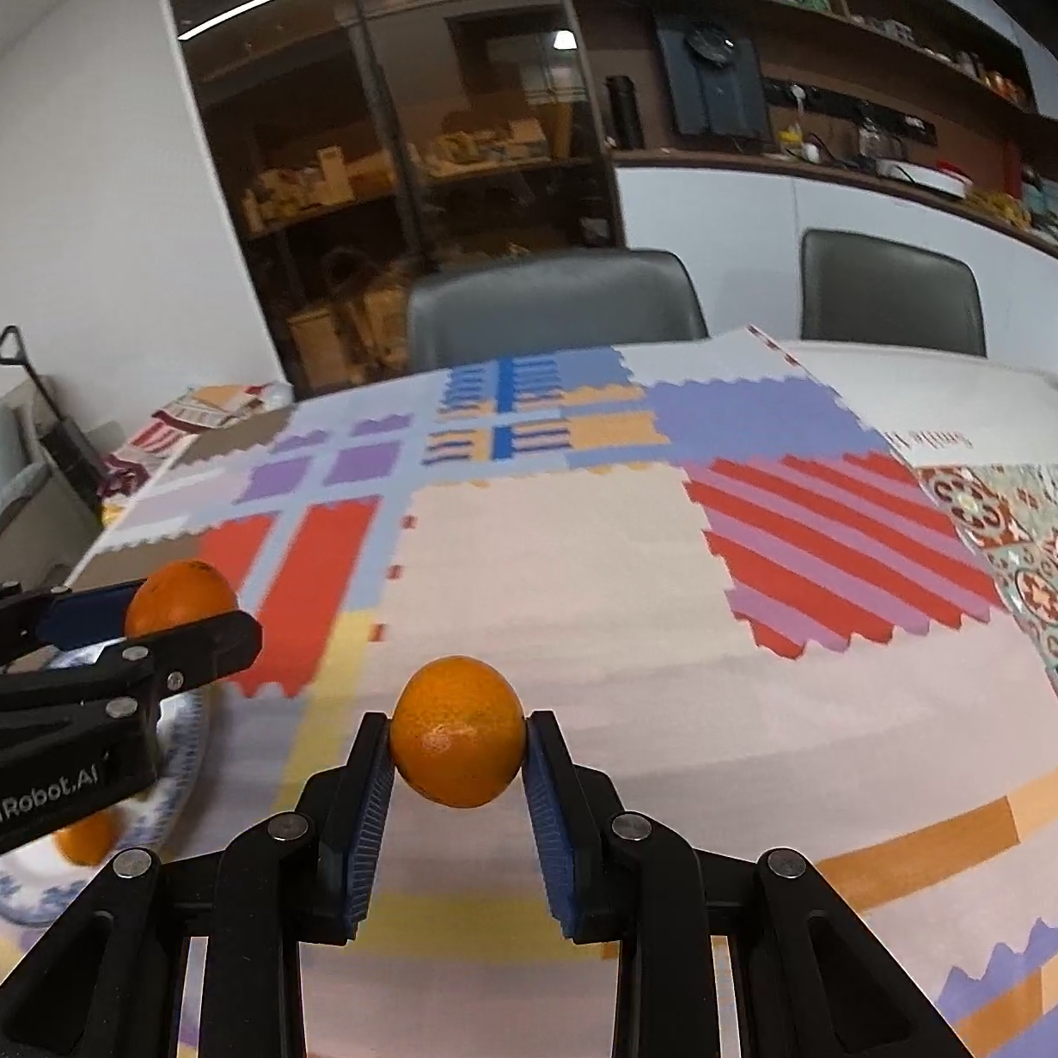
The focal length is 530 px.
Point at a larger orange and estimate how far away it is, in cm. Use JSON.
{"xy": [456, 739], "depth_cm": 10.9}
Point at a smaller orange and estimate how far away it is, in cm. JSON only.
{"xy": [184, 592], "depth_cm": 14.4}
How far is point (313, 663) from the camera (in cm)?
27.3
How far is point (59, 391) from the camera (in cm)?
150.5
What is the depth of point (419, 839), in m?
0.190
